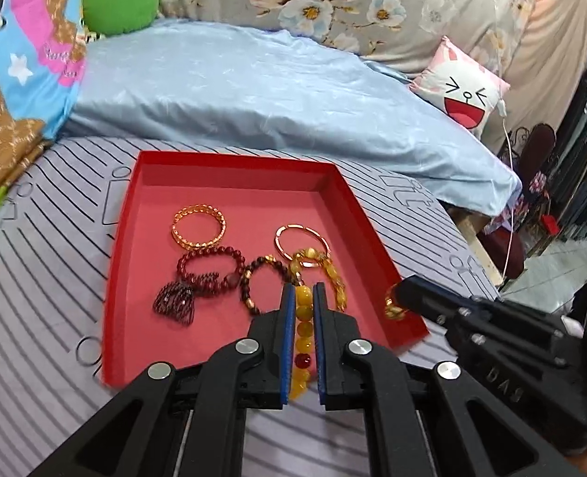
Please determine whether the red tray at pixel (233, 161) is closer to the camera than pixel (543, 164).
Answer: yep
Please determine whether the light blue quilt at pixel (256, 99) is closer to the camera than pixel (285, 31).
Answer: yep
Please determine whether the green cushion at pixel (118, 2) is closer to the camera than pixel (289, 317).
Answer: nope
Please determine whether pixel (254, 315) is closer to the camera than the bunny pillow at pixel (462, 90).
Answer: yep
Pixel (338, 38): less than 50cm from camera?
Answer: nope
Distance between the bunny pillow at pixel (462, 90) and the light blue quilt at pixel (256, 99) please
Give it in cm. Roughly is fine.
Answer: roughly 93cm
